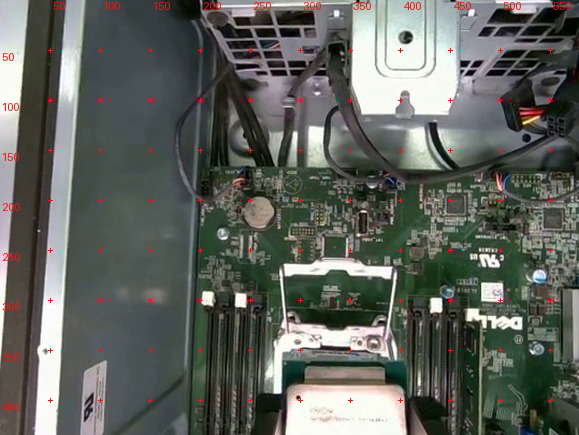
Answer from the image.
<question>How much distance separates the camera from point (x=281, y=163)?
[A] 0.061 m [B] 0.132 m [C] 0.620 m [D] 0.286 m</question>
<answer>[D] 0.286 m</answer>
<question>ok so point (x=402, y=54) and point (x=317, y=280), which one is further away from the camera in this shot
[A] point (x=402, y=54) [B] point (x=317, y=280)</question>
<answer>[B] point (x=317, y=280)</answer>
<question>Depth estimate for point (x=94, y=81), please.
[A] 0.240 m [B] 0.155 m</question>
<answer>[B] 0.155 m</answer>
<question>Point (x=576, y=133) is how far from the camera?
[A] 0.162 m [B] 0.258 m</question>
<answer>[B] 0.258 m</answer>
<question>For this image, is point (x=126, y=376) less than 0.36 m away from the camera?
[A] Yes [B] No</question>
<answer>[A] Yes</answer>
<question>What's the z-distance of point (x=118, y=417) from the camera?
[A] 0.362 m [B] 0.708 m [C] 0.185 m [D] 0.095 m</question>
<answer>[C] 0.185 m</answer>
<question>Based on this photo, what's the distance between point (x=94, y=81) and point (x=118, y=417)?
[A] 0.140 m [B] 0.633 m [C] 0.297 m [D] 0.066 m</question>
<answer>[A] 0.140 m</answer>
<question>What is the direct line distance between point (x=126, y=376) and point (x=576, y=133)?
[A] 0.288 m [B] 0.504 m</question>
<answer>[A] 0.288 m</answer>
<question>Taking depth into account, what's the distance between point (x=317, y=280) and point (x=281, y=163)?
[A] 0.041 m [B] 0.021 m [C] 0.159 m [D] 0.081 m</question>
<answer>[D] 0.081 m</answer>
